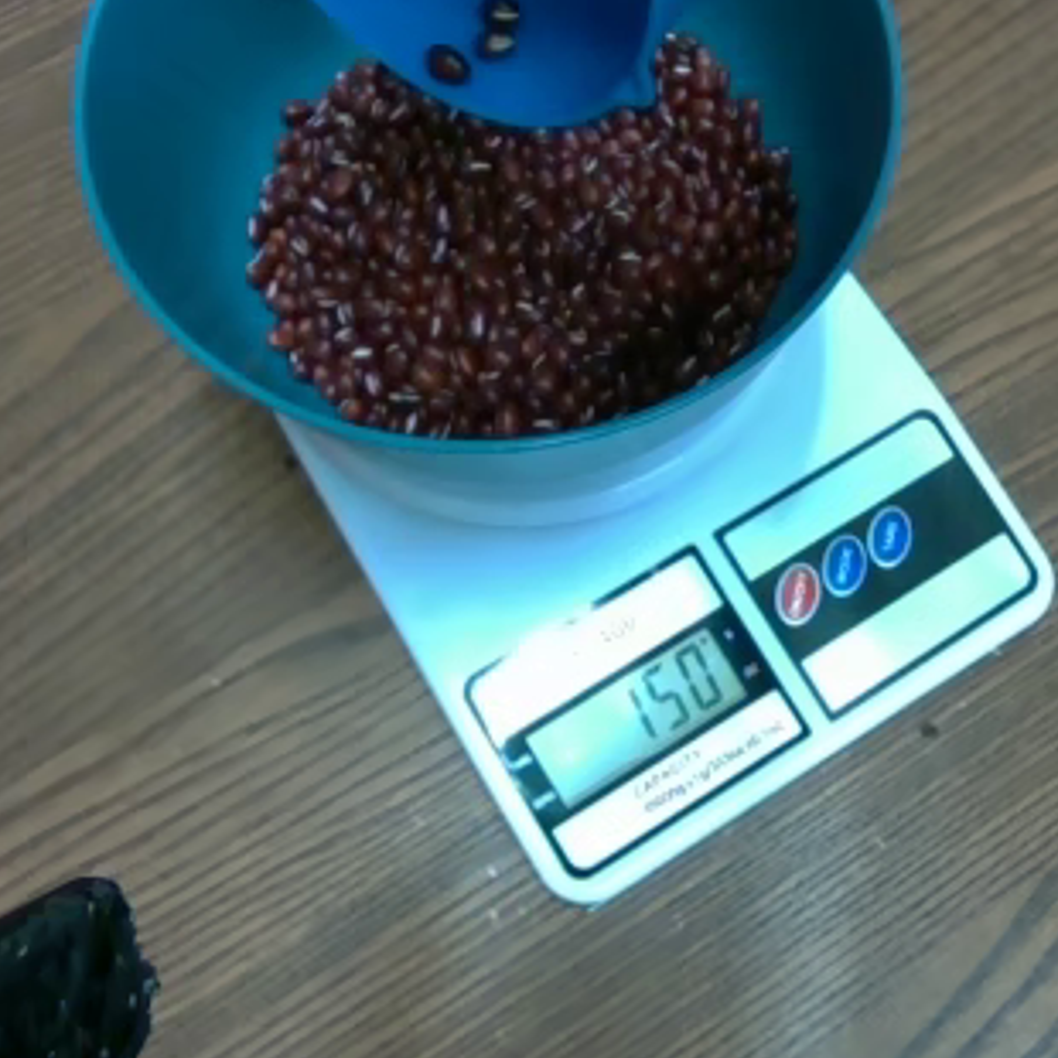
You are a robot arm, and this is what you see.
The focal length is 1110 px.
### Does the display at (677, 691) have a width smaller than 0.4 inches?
nope

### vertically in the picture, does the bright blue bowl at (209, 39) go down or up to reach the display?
down

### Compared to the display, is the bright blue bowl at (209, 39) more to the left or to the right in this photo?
left

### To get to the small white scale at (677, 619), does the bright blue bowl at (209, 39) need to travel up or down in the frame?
down

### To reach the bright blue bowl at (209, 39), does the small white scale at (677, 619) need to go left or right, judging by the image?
left

